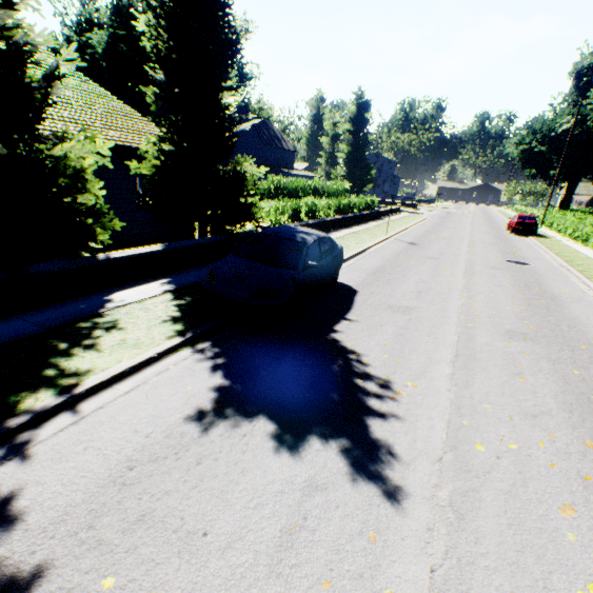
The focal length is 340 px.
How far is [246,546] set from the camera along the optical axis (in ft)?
9.07

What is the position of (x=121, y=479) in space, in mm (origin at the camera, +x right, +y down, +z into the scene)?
(-1726, 1819, 3316)

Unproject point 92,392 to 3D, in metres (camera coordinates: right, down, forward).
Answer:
(-2.74, 1.30, 4.56)

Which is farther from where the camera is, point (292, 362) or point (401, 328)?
point (401, 328)

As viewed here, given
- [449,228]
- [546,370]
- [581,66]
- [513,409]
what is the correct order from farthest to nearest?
[581,66] > [449,228] > [546,370] > [513,409]

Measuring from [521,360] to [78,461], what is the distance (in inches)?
283

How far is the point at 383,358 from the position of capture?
6025 millimetres

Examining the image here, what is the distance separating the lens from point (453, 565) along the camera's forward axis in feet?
8.88

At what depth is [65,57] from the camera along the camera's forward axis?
7.07m

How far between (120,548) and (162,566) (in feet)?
1.32

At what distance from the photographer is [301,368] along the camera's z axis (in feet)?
18.2

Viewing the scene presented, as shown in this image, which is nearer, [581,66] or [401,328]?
[401,328]

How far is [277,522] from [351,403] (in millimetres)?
2038

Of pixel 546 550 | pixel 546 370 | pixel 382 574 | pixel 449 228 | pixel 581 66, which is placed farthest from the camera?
pixel 581 66

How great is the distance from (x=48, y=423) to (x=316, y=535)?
3331 mm

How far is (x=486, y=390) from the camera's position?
527 cm

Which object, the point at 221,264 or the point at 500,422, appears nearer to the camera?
the point at 500,422

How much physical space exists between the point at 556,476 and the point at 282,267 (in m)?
5.61

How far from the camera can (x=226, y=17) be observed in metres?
10.8

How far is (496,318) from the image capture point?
8455 mm

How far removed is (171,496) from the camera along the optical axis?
10.4 feet

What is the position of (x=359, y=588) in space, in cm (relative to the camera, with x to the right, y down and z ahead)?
(49, 226, 251)

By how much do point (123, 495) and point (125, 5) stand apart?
6380cm
